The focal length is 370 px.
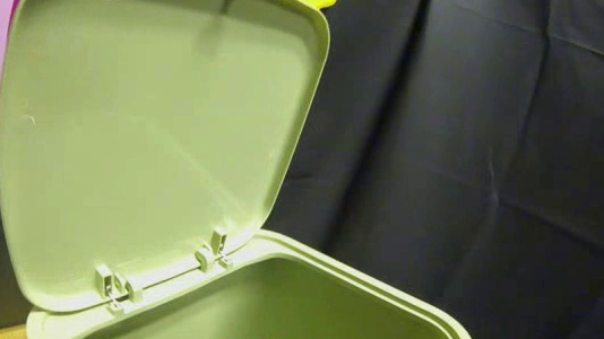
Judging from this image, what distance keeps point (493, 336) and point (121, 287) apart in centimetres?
76.0

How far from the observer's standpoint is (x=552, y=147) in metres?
0.577

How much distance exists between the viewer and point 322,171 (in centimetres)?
60.2

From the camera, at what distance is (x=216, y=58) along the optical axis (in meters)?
0.168

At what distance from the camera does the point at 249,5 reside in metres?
0.167

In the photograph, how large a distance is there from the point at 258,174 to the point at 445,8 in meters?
0.628

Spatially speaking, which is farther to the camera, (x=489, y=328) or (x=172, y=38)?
(x=489, y=328)

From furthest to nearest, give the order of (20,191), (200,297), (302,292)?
1. (302,292)
2. (200,297)
3. (20,191)

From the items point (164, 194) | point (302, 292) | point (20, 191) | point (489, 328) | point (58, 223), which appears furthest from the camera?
point (489, 328)

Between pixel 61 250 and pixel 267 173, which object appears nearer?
pixel 61 250

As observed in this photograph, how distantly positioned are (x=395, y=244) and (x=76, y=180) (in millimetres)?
666

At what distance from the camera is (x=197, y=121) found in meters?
0.177

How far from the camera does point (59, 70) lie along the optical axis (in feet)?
0.351

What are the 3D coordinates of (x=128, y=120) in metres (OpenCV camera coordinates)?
(-0.074, -0.026, 0.143)

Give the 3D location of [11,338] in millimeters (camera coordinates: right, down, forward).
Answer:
(-399, 254, 328)

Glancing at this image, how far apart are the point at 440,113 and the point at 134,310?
64.4cm

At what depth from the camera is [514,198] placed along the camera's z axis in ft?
2.012

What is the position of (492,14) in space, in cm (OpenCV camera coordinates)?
(39.4, -37.1, 60.8)

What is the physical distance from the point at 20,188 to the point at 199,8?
11.5cm

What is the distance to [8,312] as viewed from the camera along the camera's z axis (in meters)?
0.318

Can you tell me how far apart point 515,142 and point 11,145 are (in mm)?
726

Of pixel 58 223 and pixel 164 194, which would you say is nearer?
pixel 58 223

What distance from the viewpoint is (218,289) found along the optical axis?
243 millimetres
